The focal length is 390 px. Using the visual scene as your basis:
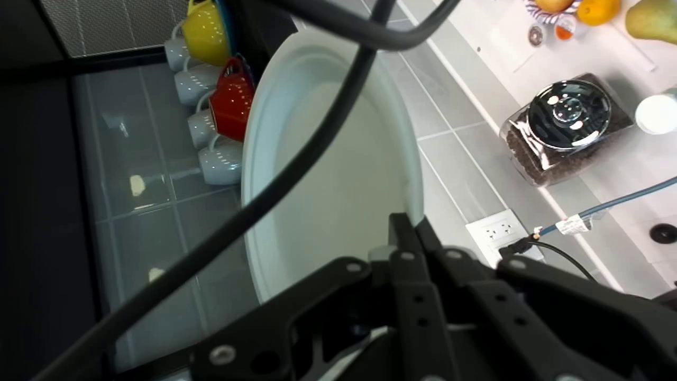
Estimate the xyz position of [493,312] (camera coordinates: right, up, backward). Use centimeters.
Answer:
(3.6, -2.8, -9.2)

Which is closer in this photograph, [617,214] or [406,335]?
[406,335]

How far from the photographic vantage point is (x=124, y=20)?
3.209ft

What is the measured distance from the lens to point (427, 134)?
0.90 meters

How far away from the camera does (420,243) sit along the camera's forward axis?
0.14 m

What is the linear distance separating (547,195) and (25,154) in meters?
0.91

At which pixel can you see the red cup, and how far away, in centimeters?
[232, 109], 49.4 centimeters

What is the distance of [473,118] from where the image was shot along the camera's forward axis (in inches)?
36.88

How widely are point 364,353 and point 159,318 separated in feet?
2.01

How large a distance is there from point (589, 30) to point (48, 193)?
0.98m

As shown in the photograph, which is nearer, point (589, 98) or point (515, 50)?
point (589, 98)

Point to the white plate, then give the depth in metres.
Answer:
[348, 180], 0.216 metres

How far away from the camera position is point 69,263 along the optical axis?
0.54 meters

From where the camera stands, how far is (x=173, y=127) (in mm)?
800

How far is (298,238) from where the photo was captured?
0.26 metres

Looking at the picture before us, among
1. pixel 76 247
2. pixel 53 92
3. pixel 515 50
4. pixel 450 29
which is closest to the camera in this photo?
pixel 76 247

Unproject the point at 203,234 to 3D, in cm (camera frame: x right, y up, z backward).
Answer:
(-24.3, -7.2, -68.5)

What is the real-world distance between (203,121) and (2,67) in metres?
0.26

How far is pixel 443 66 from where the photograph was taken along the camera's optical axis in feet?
3.37
